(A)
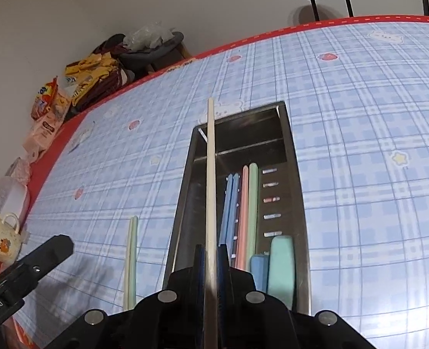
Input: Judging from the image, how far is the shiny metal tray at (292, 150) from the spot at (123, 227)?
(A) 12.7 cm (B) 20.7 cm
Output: (B) 20.7 cm
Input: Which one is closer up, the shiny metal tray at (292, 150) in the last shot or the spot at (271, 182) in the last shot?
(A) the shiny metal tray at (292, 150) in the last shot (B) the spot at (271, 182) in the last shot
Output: (A) the shiny metal tray at (292, 150) in the last shot
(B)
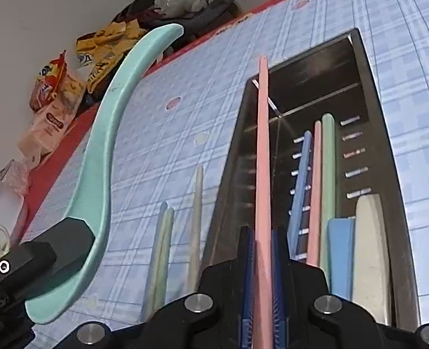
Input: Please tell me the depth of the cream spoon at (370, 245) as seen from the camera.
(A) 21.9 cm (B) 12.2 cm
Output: (B) 12.2 cm
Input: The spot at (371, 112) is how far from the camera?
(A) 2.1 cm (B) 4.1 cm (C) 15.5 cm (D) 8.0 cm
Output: (C) 15.5 cm
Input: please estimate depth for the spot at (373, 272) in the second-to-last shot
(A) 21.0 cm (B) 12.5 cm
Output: (B) 12.5 cm
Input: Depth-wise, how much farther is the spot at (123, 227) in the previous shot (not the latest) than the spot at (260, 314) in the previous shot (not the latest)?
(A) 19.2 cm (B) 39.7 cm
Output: (A) 19.2 cm
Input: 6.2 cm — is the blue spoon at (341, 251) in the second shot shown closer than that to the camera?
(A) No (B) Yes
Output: (A) No
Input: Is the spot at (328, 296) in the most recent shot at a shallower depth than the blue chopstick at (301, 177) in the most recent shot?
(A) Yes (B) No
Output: (A) Yes
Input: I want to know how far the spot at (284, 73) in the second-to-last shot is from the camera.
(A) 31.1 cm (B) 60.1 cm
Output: (A) 31.1 cm
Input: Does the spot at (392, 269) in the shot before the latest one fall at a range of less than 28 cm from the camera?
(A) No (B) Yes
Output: (B) Yes
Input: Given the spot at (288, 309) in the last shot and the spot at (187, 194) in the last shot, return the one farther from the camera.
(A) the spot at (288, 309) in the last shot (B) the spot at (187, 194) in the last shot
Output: (B) the spot at (187, 194) in the last shot
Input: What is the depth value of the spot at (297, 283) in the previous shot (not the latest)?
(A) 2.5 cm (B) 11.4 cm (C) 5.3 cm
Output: (B) 11.4 cm
